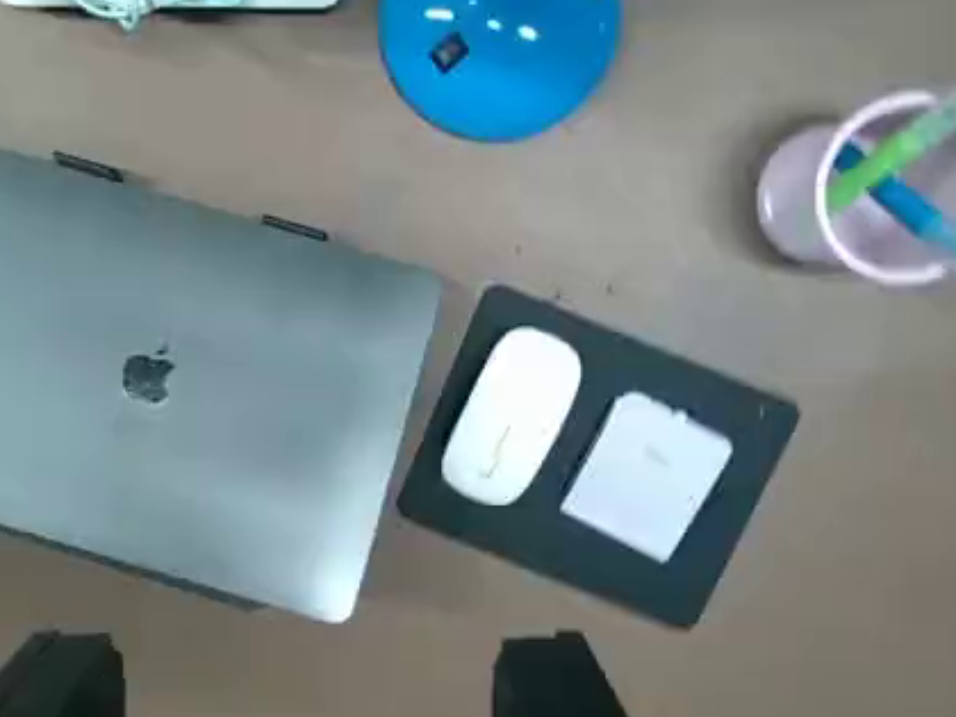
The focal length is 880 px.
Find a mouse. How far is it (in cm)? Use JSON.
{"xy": [508, 415], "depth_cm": 53.0}
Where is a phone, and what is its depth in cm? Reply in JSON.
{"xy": [643, 474], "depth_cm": 53.6}
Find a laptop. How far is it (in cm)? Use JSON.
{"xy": [144, 392], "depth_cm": 51.1}
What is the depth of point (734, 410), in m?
0.539
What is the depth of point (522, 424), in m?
0.530
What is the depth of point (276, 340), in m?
0.516
